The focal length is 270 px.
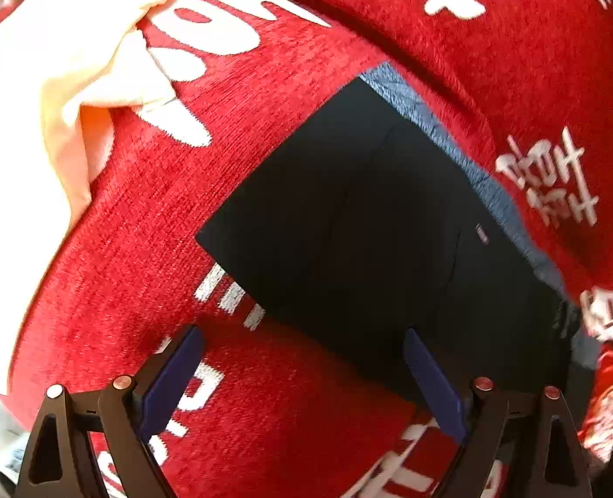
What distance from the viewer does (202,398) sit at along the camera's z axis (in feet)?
0.356

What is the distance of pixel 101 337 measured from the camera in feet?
0.316

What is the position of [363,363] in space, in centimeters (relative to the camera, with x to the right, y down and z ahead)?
(3.1, 6.1, 13.5)

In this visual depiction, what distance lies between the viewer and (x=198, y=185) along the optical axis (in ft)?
0.413

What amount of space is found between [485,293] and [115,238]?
238 mm

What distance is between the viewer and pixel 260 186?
0.425 feet

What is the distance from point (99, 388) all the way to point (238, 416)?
0.240 feet

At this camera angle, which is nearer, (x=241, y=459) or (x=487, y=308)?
(x=241, y=459)

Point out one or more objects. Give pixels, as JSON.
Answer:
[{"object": "pale yellow cloth", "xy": [82, 85]}]

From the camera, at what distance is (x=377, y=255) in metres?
0.143

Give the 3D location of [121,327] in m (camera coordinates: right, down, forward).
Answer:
(-0.086, 0.037, 0.101)

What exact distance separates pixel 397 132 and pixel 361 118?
2.7 centimetres

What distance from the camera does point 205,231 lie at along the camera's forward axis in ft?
0.395

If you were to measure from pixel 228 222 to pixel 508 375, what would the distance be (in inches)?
10.08

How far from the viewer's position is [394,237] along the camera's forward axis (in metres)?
0.148

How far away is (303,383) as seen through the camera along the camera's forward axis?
0.128 m

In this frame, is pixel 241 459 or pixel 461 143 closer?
pixel 241 459

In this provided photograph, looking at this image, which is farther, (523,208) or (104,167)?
(523,208)
